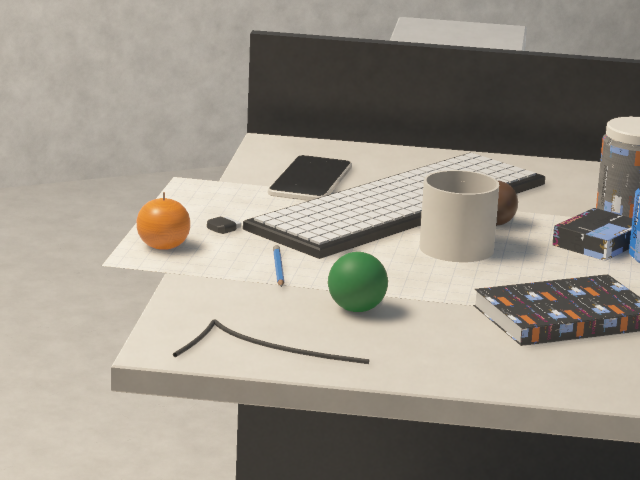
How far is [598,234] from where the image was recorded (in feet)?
7.68

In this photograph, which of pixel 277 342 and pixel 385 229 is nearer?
pixel 277 342

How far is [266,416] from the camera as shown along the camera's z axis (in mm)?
2979

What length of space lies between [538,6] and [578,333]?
3348 millimetres

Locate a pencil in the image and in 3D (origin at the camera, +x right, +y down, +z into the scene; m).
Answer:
[278,265], at (-0.048, 0.029, 2.250)

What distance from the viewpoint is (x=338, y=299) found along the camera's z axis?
212.6 cm

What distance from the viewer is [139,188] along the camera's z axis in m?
4.90

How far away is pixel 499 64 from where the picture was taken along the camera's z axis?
108.01 inches

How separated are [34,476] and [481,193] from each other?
4.638 ft

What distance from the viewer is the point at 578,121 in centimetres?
275.6

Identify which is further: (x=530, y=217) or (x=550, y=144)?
(x=550, y=144)

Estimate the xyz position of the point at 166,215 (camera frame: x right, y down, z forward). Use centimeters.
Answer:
(-17.9, -2.9, 227.2)

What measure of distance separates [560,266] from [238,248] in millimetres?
383

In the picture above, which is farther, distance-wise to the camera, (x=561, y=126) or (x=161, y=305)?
(x=561, y=126)

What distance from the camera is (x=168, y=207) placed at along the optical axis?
7.475ft

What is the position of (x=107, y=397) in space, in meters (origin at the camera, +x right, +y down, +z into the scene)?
(-0.408, 0.303, 3.742)

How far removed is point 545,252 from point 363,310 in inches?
12.61

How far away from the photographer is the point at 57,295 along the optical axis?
4.21 metres
